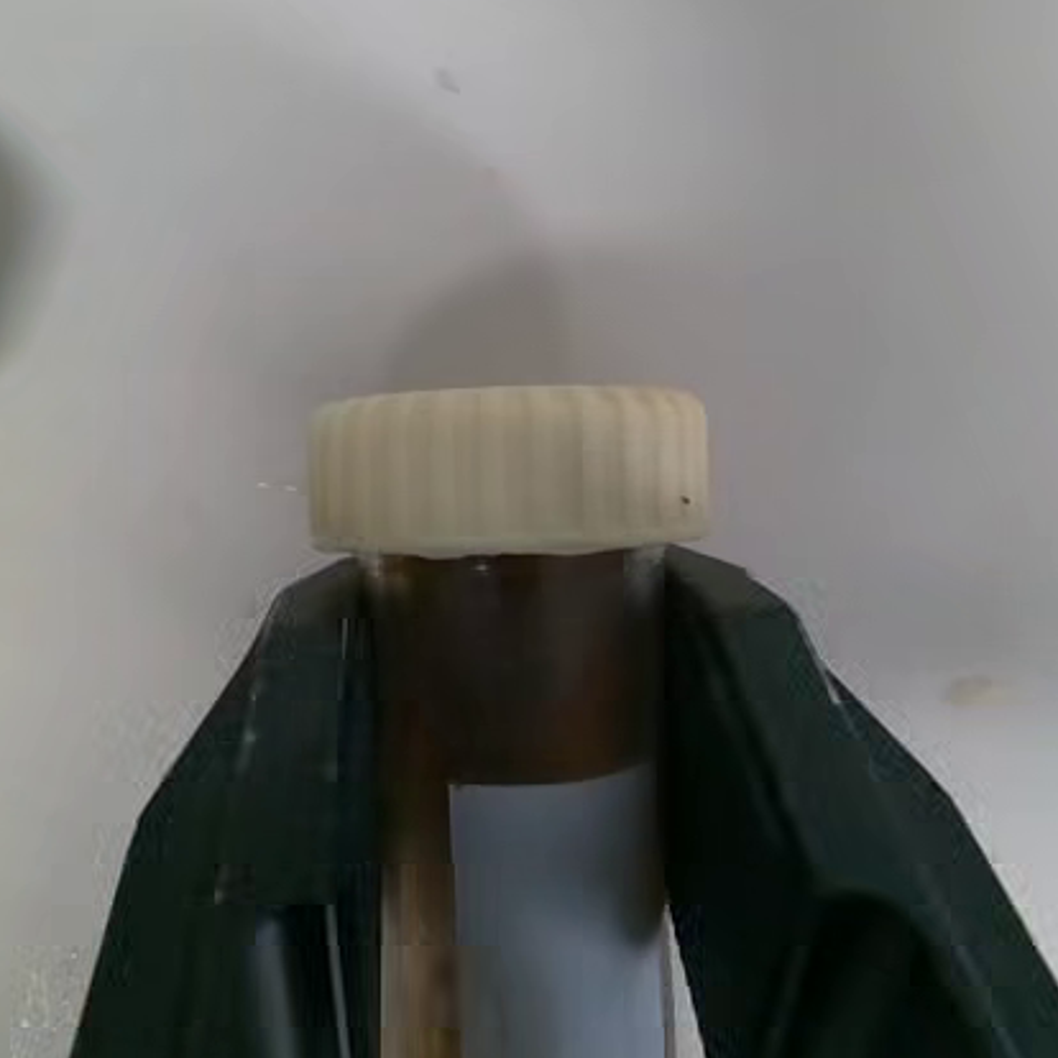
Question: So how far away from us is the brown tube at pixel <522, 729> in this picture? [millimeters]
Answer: 79 millimeters

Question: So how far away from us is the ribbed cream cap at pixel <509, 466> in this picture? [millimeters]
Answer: 76 millimeters

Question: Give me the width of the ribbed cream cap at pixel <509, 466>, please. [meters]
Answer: 0.013 meters

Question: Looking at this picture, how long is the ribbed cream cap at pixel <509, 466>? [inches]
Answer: 1.3 inches

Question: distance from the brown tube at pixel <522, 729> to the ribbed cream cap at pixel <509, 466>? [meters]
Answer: 0.021 meters

